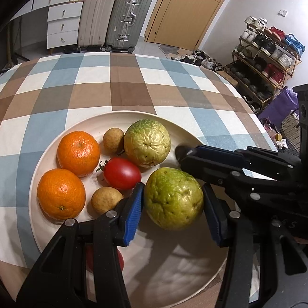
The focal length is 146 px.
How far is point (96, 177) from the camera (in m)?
0.12
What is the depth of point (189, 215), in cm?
9.0
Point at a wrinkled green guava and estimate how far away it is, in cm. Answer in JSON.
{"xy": [147, 142], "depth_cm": 11.6}
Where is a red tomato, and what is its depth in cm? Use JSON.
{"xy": [122, 173], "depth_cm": 11.1}
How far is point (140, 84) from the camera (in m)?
0.24
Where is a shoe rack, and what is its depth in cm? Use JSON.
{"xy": [269, 59], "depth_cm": 106.5}
